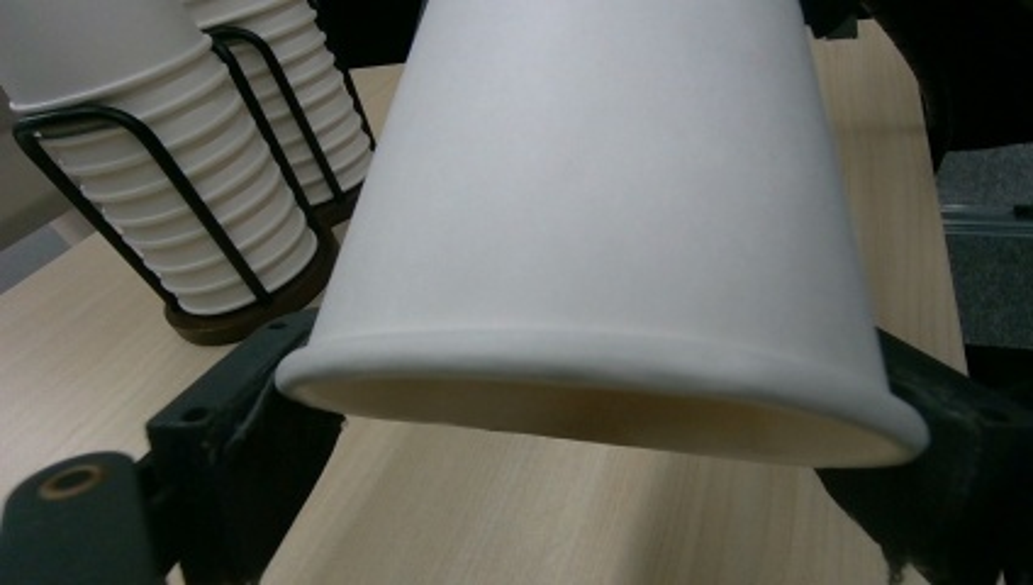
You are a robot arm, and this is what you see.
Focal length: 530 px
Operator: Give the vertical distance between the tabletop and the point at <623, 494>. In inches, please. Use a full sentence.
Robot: Measured up from the tabletop, the point at <623, 494> is at 0.0 inches.
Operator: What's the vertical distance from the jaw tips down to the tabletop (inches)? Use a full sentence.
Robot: The fingertips are 3.6 inches off the tabletop.
